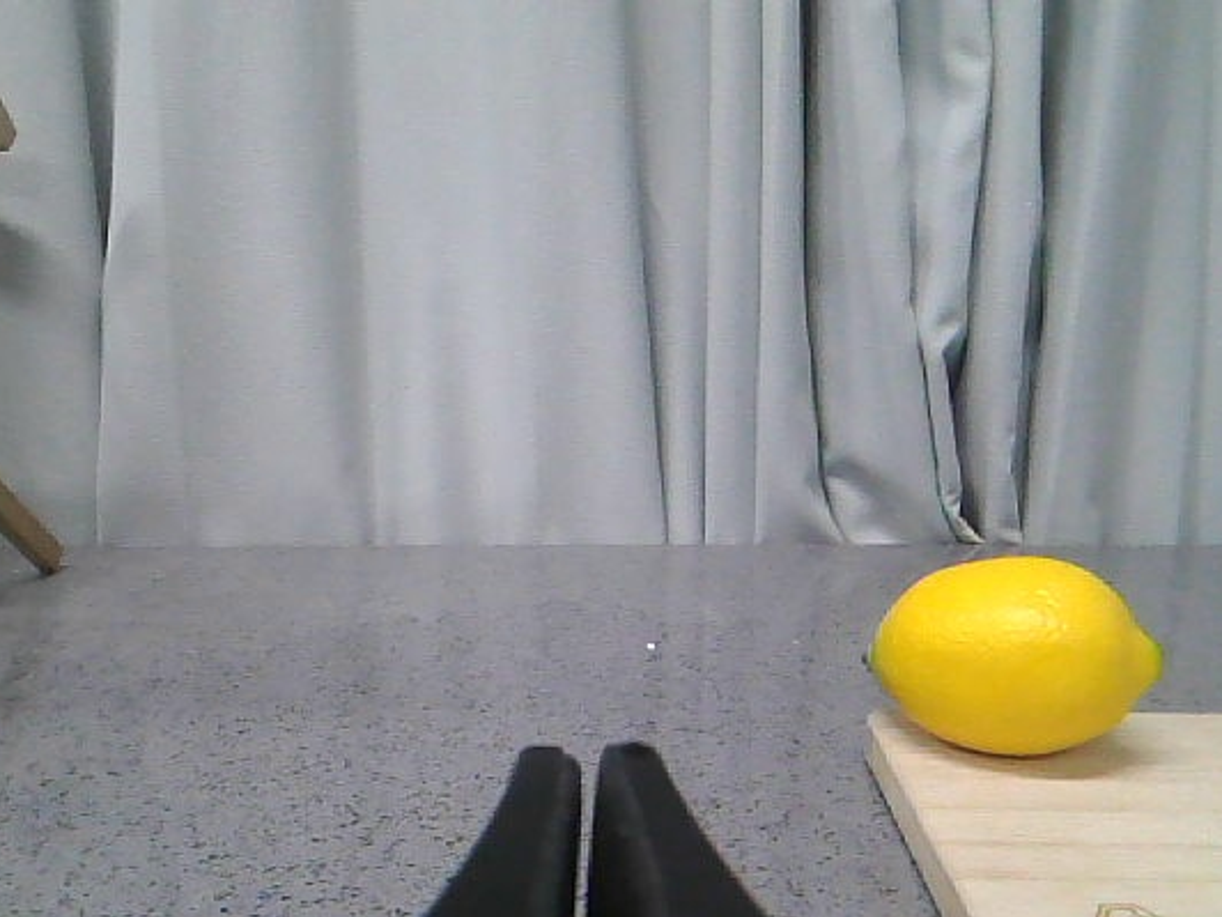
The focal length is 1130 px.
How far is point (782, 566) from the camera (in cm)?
69.5
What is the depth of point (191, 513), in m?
0.746
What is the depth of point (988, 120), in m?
0.678
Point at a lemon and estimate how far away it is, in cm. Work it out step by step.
Location: (1014, 653)
Endpoints: (934, 735), (1093, 575)
Span in pixels = √((1093 − 934)² + (735 − 575)²) = 226 px
Physical span ≈ 7.4 cm
Depth = focal length × physical span / span in pixels = 1130 × 7.4 / 226 = 37.0 cm
